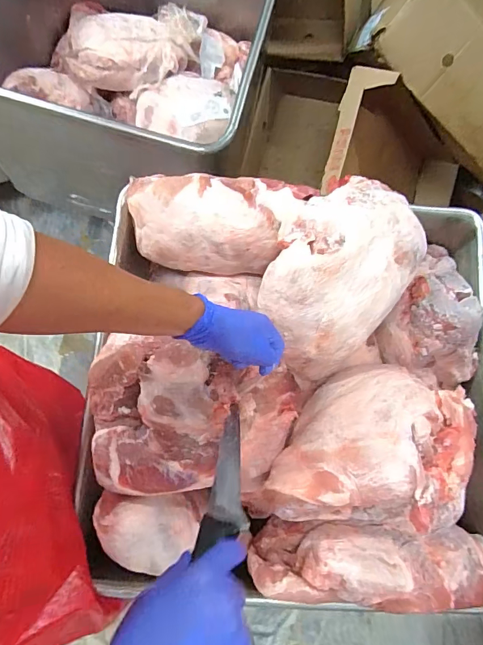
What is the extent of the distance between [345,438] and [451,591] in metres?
0.25

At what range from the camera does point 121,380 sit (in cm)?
54.4

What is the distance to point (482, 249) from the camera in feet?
2.42

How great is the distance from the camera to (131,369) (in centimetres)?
54.8

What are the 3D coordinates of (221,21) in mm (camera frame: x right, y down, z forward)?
(-62, -965, 1328)

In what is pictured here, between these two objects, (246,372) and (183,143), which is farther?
(183,143)

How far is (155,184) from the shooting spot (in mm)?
623

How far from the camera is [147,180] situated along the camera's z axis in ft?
2.08

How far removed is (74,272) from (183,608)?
280 mm

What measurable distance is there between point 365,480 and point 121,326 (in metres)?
0.34

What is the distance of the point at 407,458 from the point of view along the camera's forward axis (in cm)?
49.2

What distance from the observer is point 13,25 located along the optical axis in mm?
1266

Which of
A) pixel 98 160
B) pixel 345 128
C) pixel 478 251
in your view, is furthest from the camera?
pixel 98 160

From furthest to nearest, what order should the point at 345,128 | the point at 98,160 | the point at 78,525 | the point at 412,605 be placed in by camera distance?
the point at 98,160
the point at 345,128
the point at 78,525
the point at 412,605

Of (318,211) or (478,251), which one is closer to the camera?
(318,211)

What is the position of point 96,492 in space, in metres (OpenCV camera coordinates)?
(-0.214, 0.251, 0.602)

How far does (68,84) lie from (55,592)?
4.026 feet

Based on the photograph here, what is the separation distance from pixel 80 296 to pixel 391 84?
0.81 m

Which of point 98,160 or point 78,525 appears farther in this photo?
point 98,160

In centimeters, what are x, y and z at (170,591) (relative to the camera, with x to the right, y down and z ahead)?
(-5.1, 19.2, 28.9)

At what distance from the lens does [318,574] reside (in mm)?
539

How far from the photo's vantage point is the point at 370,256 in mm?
575

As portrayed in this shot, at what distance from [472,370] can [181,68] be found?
3.574 ft
